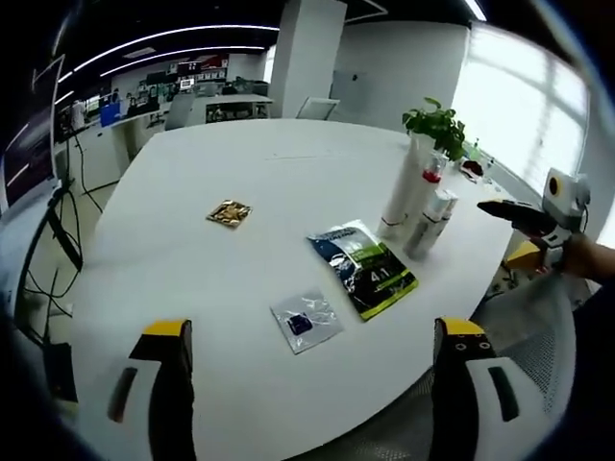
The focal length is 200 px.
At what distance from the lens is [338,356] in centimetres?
18.5

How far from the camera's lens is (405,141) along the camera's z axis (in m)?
1.19

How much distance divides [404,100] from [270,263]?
9.844 ft

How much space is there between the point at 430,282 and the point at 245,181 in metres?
0.41

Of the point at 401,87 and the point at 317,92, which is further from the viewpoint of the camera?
the point at 317,92

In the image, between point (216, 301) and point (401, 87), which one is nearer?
point (216, 301)

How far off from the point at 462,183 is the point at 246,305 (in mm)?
1023

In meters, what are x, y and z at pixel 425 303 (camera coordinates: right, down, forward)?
(0.164, 0.108, 0.249)

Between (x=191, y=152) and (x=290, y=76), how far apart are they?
8.098 feet

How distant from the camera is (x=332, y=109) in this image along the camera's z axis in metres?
1.37

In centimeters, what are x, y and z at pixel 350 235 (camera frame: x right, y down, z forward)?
(6.3, 1.0, 33.3)

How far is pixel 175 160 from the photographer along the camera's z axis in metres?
0.48

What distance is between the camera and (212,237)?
287mm

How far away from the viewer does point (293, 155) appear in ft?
1.92

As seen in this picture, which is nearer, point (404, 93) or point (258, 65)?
point (404, 93)

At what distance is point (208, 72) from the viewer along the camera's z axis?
4.07m

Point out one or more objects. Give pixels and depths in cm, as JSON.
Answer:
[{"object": "potted plant", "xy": [437, 125], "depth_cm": 75.7}, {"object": "small bottle", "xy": [430, 223], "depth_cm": 26.8}]

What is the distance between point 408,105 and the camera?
218.1 cm
